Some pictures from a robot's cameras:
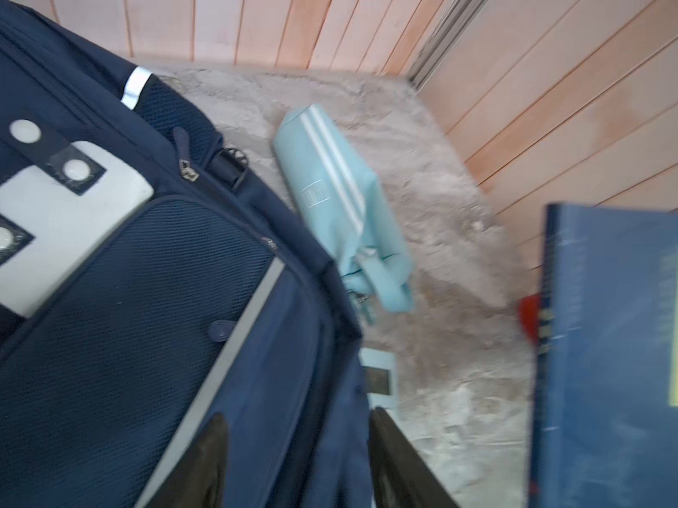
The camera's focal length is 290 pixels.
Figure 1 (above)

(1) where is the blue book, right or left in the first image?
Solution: right
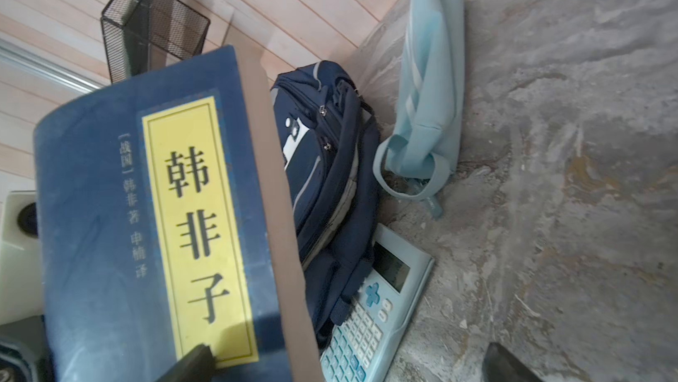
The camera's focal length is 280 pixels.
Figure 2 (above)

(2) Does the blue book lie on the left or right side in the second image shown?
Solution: left
